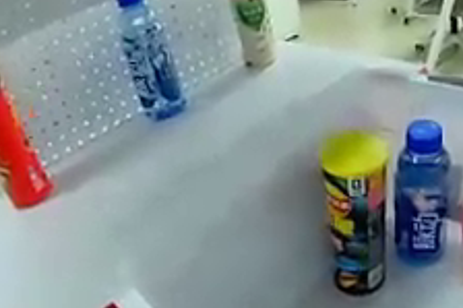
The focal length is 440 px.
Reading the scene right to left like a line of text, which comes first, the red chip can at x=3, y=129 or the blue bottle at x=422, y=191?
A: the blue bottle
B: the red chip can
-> A
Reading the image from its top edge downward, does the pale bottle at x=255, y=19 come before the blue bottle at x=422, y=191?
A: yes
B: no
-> A
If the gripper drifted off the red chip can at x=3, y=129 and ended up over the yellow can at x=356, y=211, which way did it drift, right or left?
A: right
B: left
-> A
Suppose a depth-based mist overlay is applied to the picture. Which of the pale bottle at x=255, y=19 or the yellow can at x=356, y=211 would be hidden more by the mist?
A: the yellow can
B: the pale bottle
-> B
